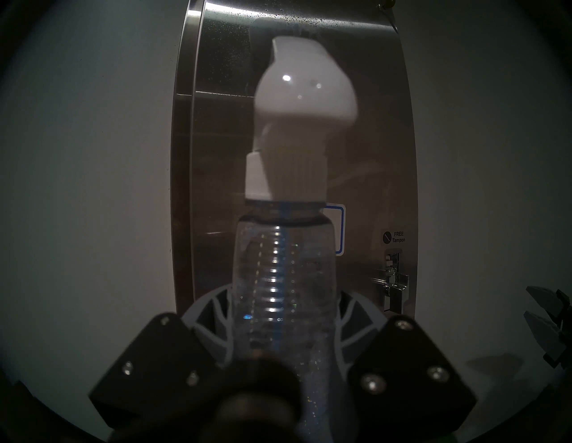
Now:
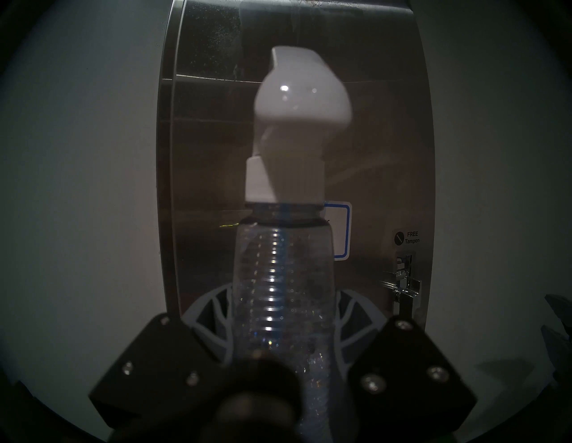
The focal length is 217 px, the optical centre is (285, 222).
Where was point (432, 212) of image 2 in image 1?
[416, 215]
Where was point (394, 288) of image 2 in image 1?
[384, 283]
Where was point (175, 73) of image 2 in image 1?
[194, 90]
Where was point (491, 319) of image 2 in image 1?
[476, 317]
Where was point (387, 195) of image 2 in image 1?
[376, 199]
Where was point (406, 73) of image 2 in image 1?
[391, 91]
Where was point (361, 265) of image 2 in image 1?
[354, 261]
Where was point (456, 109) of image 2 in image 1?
[437, 121]
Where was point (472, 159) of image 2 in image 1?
[452, 168]
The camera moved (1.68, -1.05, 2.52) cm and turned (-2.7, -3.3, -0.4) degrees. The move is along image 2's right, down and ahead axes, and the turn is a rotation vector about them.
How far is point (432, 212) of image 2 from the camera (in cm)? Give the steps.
In image 1: (416, 215)
Lens distortion: too large to triangulate
Depth by eye ≈ 26.5 cm
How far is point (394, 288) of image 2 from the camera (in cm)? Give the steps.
In image 1: (384, 283)
Lens distortion: small
Without the rotation = (384, 283) rotated by (2.7, 3.3, 0.4) degrees = (398, 274)
Shift in y = 274 - 288 = -14 px
Pixels from centre = 274 - 222 = 52 px
Depth = (focal length * move down - pixels from centre * move ahead) / shift = (217 * (-1.05) - 52 * 2.52) / (-14) = (-227.85 - 131.04) / (-14) = -358.89 / (-14) = 25.6 cm
